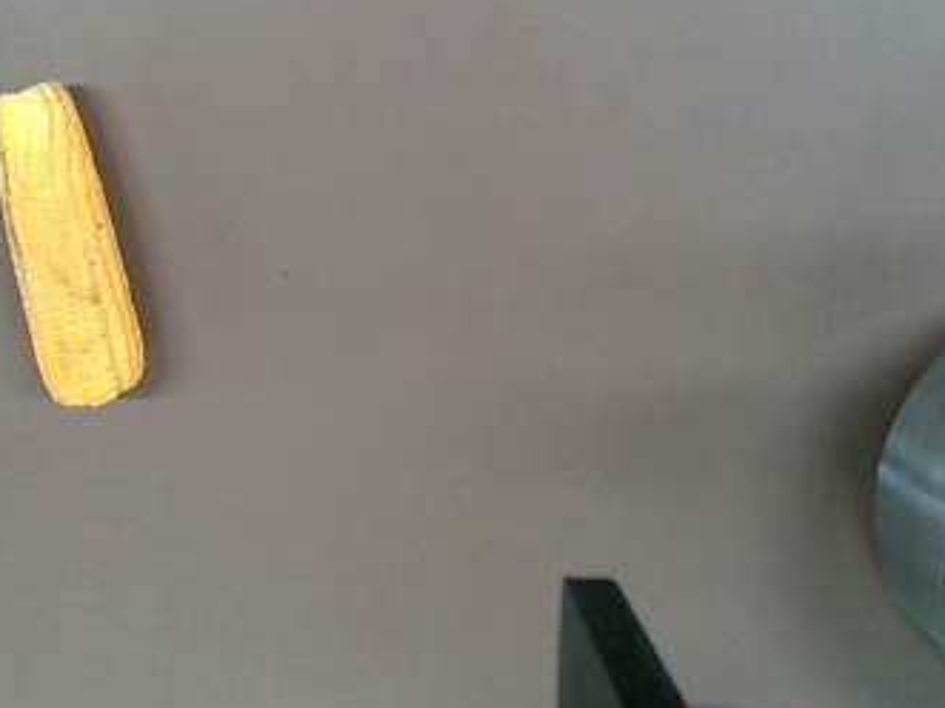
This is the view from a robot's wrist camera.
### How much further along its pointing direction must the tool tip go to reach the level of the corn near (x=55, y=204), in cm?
35.3

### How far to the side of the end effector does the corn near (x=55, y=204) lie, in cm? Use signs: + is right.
-10.7

